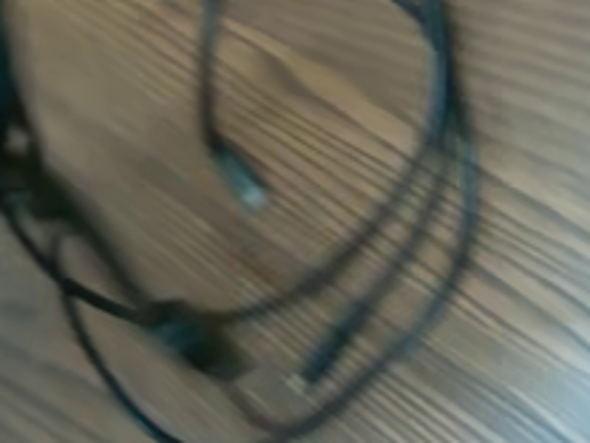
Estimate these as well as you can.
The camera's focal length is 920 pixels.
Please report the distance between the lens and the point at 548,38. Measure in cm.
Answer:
I'd say 35 cm.
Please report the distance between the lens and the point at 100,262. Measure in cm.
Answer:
I'd say 42 cm.
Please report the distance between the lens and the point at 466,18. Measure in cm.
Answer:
I'd say 36 cm.
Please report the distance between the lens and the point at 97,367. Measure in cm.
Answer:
I'd say 41 cm.
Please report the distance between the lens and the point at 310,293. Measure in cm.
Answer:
I'd say 37 cm.
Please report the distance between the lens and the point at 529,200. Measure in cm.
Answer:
I'd say 34 cm.
